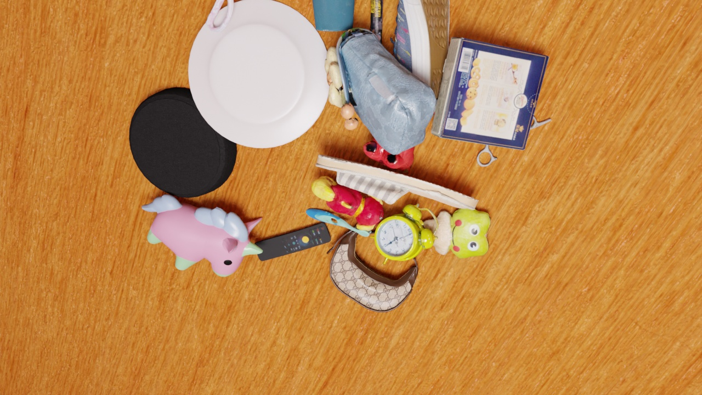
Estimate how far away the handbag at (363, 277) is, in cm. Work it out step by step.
Endpoints: (330, 249), (413, 285)
Real size ~ 16.7 cm
Apparent size = sqrt((413 - 330)**2 + (285 - 249)**2) = 90 px
Focal length ~ 500 px
Depth = focal length * real size / apparent size = 500 * 16.7 / 90 = 92.8 cm
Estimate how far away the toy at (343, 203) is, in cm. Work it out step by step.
Endpoints: (312, 182), (380, 221)
Real size ~ 13.3 cm
Apparent size = sqrt((380 - 312)**2 + (221 - 182)**2) = 78 px
Depth = focal length * real size / apparent size = 500 * 13.3 / 78 = 85.3 cm
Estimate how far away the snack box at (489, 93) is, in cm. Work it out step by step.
Endpoints: (499, 46), (480, 144)
Real size ~ 14.9 cm
Apparent size = sqrt((499 - 480)**2 + (144 - 46)**2) = 100 px
Depth = focal length * real size / apparent size = 500 * 14.9 / 100 = 74.5 cm
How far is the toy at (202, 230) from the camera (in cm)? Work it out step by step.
Endpoints: (151, 223), (262, 251)
Real size ~ 21.3 cm
Apparent size = sqrt((262 - 151)**2 + (251 - 223)**2) = 114 px
Depth = focal length * real size / apparent size = 500 * 21.3 / 114 = 93.4 cm
